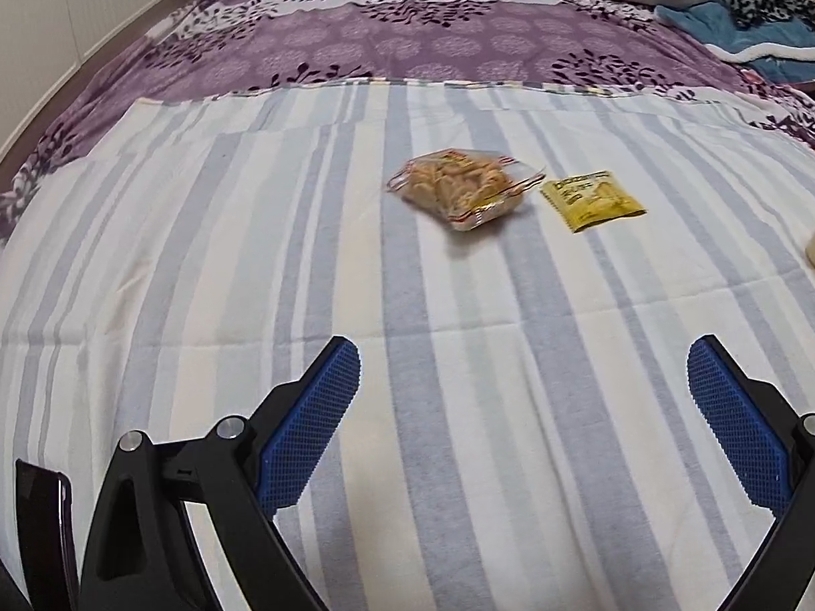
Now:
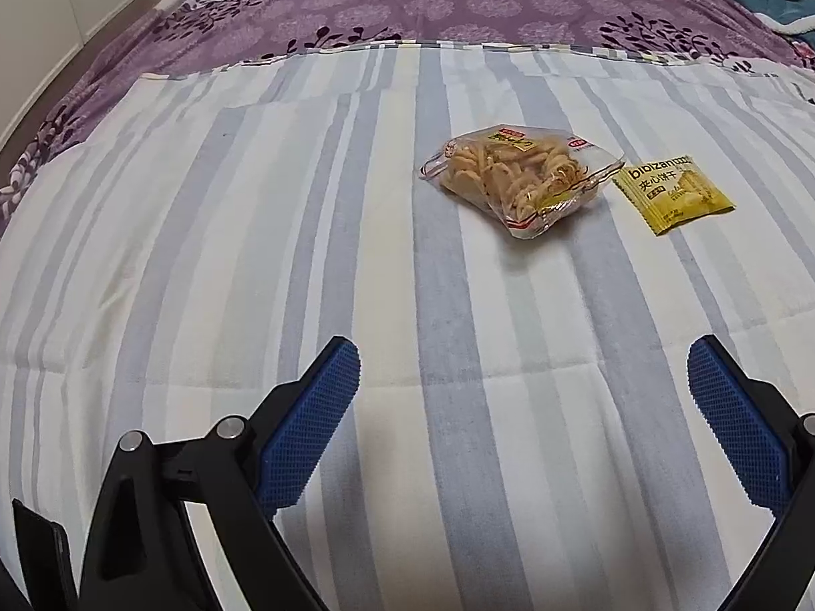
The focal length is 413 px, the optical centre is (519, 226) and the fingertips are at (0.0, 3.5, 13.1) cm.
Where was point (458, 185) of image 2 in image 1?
[415, 195]
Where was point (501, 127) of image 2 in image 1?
[450, 150]
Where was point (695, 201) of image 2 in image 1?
[607, 205]
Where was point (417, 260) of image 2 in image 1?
[383, 253]
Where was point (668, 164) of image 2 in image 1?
[587, 177]
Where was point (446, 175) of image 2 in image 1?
[407, 188]
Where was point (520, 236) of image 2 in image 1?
[458, 228]
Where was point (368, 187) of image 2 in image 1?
[346, 203]
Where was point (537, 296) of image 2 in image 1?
[474, 275]
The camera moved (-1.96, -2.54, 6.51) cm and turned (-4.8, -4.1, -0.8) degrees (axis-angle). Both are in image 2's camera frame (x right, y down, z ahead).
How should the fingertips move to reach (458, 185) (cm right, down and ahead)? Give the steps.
In image 1: (415, 195)
Lens distortion: small
Without the rotation = (415, 195) rotated by (4.8, 4.1, 0.8) degrees = (446, 159)
Shift in y = 159 - 185 = -26 px
Pixels from centre = 159 - 226 = -67 px
Depth = (focal length * move down - pixels from centre * move ahead) / shift = (413 * (-2.54) - (-67) * 6.51) / (-26) = (-1049.02 - (-436.17)) / (-26) = -612.85 / (-26) = 23.6 cm
Right of the camera = (x - centre x) * depth / focal length = (458 - 519) * 23.6 / 413 = -3.5 cm
Down from the camera = (y - centre y) * depth / focal length = (185 - 226) * 23.6 / 413 = -2.3 cm
From the fingertips = (right, down, depth) - fingertips = (-3.5, -2.3, 23.6) - (0.0, 3.5, 13.1) = (-3.5, -5.8, 10.5) cm
Would the fingertips close on that exact spot? no
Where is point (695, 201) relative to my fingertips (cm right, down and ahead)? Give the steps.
In image 1: (607, 205)
Lens distortion: too large to triangulate
Depth by eye ≈ 24.7 cm
Right of the camera ≈ 11.2 cm
Down from the camera ≈ -1.6 cm
From the fingertips = (right, down, depth) - fingertips = (11.2, -1.6, 24.7) - (0.0, 3.5, 13.1) = (11.2, -5.1, 11.6) cm
Would the fingertips close on that exact spot? no
